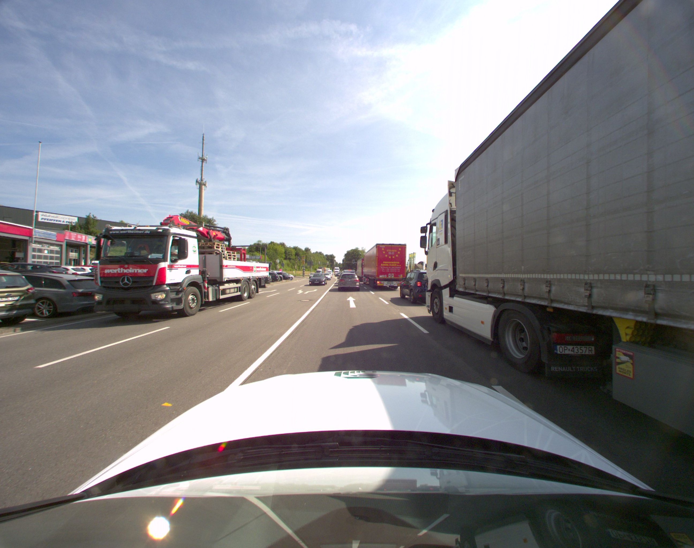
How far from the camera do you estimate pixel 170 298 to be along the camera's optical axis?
884 cm

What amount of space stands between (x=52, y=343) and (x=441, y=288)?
381 inches

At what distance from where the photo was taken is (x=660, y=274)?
2074 millimetres

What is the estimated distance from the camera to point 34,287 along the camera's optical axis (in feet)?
25.7

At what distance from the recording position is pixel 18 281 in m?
7.70

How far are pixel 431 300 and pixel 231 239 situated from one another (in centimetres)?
1284

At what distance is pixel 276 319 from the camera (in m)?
8.54

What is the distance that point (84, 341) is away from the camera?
5997 mm

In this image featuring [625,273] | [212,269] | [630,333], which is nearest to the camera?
[625,273]

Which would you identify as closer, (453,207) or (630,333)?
(630,333)

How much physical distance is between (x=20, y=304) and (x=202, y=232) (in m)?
6.34

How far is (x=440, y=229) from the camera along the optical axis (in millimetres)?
7491

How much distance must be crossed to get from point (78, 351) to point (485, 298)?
847cm

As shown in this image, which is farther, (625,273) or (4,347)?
(4,347)

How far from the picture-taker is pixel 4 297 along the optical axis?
23.2 ft

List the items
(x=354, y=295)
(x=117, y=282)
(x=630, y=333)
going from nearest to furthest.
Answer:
1. (x=630, y=333)
2. (x=117, y=282)
3. (x=354, y=295)

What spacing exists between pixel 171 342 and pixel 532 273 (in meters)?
7.00

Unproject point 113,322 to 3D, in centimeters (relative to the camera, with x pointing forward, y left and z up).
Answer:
(843, 772, -161)

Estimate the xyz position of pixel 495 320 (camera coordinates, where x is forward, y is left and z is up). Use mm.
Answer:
(4702, -2599, -852)

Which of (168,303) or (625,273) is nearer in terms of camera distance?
(625,273)

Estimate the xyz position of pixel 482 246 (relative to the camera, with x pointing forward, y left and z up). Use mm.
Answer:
(5008, -2511, 490)

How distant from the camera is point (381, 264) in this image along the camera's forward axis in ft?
72.7

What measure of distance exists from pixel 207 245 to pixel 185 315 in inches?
114
